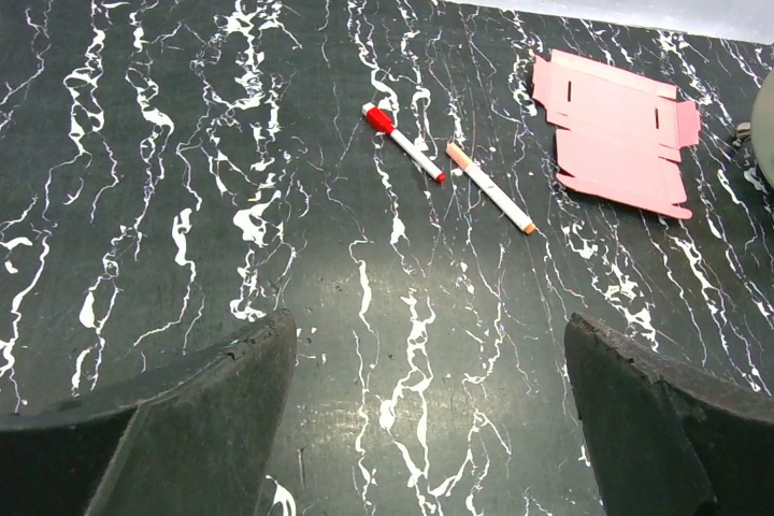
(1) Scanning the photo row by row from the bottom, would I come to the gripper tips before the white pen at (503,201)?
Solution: yes
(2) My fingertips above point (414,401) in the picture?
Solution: yes
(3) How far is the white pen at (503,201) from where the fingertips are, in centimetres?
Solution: 33 centimetres
